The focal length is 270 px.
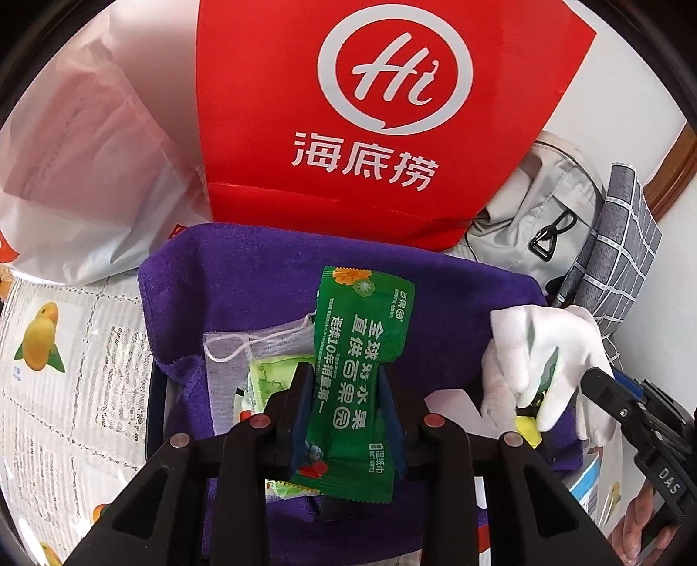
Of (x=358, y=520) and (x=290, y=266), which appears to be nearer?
(x=358, y=520)

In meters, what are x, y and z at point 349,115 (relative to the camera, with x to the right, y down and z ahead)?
(0.003, -0.108, 0.127)

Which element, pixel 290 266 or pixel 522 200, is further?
pixel 522 200

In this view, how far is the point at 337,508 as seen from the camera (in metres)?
0.13

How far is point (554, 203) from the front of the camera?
7.54 inches

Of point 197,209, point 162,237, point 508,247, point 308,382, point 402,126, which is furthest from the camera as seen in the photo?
point 508,247

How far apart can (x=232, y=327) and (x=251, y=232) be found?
6.6cm

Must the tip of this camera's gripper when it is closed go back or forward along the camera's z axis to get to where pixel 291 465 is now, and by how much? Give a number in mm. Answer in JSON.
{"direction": "back", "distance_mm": 65}

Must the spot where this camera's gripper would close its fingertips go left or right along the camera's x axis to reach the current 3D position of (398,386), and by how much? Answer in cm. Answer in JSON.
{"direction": "right", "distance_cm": 2.1}

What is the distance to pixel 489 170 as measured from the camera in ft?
0.52

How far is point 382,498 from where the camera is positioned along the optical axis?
101 millimetres

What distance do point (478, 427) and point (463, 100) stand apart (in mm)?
190

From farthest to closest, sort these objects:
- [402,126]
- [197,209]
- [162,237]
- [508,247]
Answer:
1. [508,247]
2. [197,209]
3. [162,237]
4. [402,126]

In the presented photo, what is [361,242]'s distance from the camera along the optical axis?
194 millimetres

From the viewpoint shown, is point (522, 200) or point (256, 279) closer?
point (256, 279)

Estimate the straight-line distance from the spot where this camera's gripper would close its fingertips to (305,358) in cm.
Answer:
2.4

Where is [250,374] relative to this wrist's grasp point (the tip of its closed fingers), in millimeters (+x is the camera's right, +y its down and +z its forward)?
(-49, 3, 1)

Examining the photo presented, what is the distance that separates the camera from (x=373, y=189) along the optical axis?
0.18m

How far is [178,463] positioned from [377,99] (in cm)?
18.2

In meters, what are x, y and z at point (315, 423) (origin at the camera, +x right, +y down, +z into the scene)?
(-0.013, 0.055, 0.113)

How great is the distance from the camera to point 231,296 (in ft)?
0.58

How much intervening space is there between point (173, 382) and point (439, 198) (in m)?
0.22

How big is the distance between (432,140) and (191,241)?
0.17 m

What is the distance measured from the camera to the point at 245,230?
0.17 m

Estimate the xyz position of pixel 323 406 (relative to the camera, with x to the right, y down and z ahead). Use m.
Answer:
(-0.010, 0.048, 0.116)

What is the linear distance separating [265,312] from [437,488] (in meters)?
0.16

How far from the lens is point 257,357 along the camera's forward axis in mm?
150
